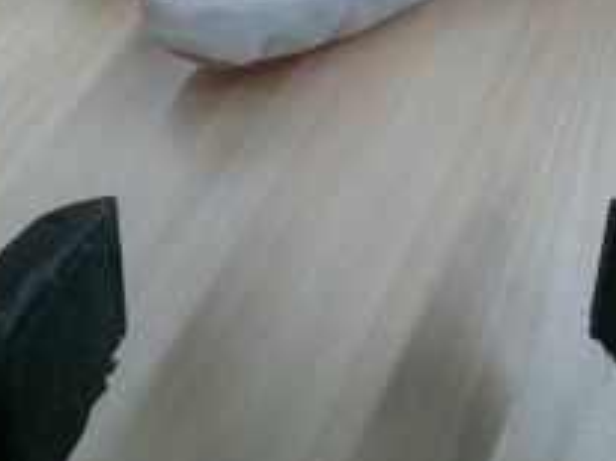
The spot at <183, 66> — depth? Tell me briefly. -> Roughly 0.143 m from the viewpoint.
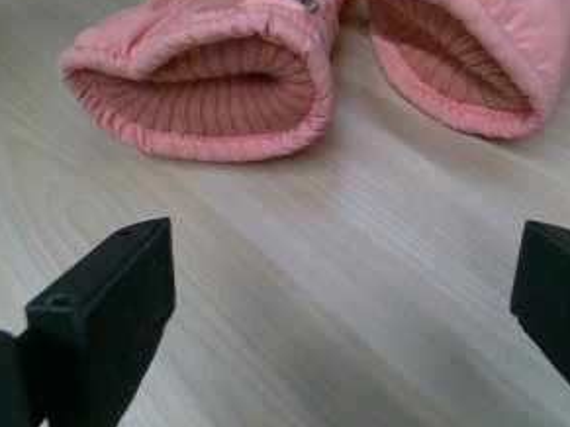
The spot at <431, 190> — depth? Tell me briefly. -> Roughly 0.147 m from the viewpoint.
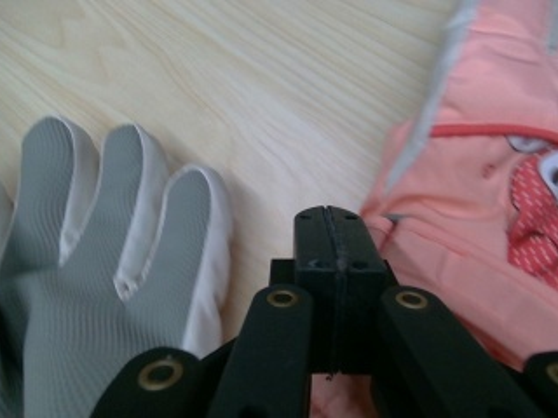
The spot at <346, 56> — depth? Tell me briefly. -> Roughly 0.184 m from the viewpoint.
